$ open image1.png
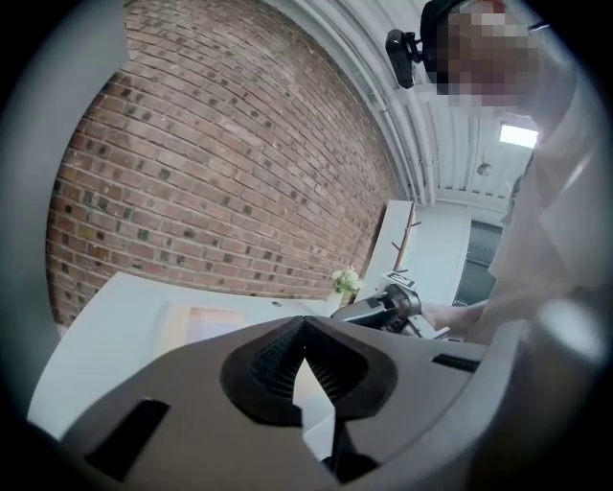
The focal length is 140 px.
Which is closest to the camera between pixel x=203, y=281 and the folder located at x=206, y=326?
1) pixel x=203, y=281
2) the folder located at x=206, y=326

2

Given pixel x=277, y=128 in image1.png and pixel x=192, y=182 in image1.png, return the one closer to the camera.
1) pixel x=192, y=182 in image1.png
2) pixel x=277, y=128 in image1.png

1

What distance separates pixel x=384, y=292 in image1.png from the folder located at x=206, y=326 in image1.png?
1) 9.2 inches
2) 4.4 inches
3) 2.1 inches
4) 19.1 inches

4

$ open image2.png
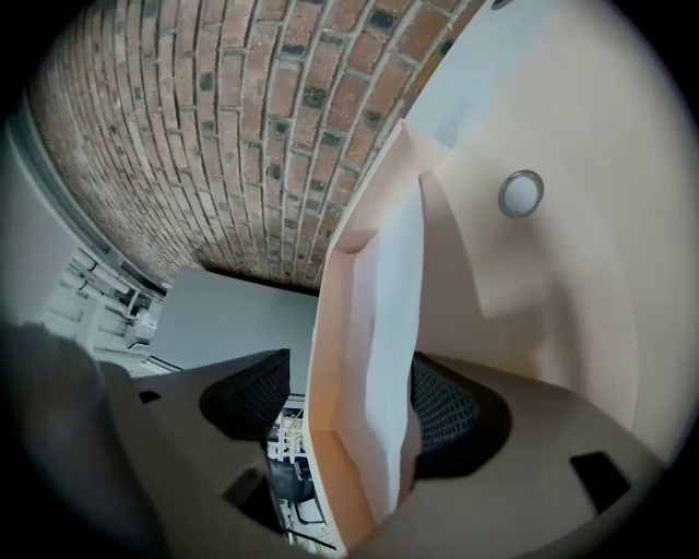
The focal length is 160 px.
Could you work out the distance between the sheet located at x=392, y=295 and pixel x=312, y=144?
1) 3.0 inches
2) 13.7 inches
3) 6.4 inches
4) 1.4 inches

2

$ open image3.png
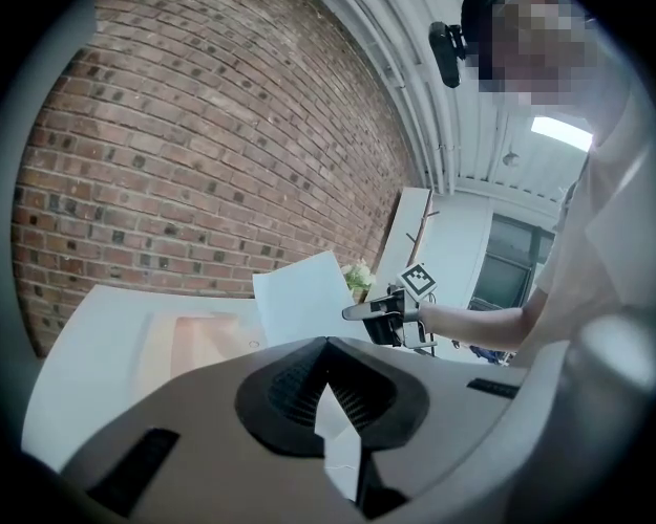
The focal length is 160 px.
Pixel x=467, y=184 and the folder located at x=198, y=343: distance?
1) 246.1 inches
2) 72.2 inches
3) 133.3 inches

3

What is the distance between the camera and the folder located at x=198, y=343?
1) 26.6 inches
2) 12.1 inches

2

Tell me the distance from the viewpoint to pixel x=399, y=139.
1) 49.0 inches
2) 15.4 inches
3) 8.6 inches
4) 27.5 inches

1

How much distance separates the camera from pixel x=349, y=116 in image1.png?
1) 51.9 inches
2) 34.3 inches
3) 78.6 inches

2

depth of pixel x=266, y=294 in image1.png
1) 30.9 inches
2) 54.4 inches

1

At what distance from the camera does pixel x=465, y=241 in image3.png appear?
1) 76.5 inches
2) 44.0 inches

1

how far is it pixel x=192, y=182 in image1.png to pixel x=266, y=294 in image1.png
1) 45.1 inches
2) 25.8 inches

2

